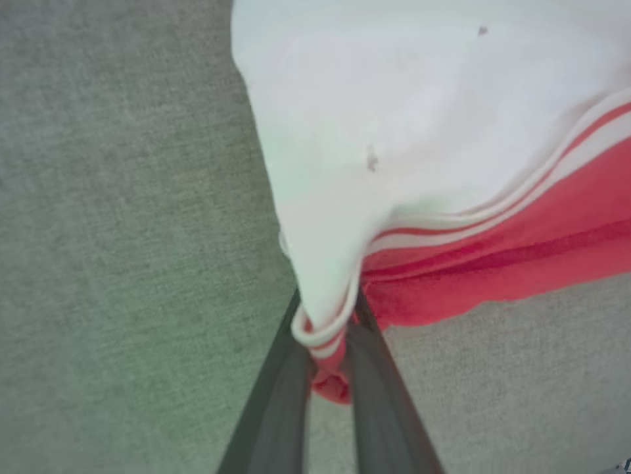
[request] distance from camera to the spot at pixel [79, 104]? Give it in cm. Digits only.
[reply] 9.7
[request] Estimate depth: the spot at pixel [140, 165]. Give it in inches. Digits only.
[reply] 4.1
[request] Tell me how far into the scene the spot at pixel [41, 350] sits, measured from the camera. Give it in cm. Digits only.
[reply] 11.5
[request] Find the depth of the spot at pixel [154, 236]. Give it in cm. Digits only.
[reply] 11.1
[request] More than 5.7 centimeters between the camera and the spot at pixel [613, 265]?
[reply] yes
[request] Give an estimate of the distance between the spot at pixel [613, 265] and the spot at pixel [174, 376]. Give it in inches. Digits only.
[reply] 7.1
